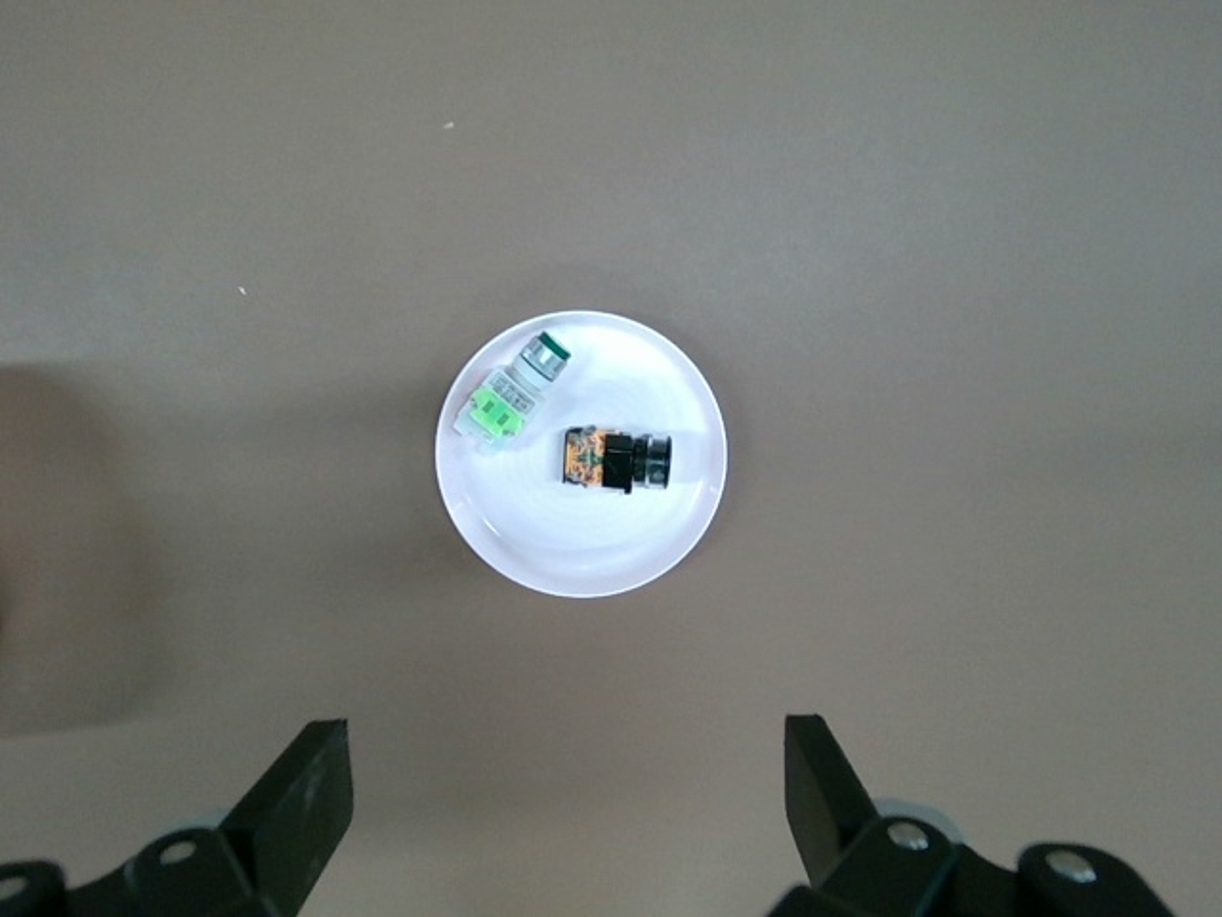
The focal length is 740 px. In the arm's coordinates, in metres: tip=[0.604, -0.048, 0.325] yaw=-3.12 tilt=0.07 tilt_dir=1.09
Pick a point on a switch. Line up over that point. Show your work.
Switch: at (615, 459)
Where the gripper would land: (608, 474)
Error right in the picture ≈ 0.005 m
Error up in the picture ≈ 0.009 m
Picture right, in the arm's axes = (cos(yaw), sin(yaw)) = (cos(-3.12), sin(-3.12)) = (-1.000, -0.022)
Picture up, in the arm's axes = (-sin(yaw), cos(yaw)) = (0.022, -1.000)
Move = error right × picture right + error up × picture up = 0.005 × (-1.000, -0.022) + 0.009 × (0.022, -1.000) = (-0.005, -0.009) m
New position = tip + move = (0.604, -0.048) + (-0.005, -0.009) = (0.599, -0.057) m
Distance to move = √((-0.005)² + (-0.009)²) = 0.010 m
Already lined up (within 0.02 m)? 0.010 < 0.02, so yes
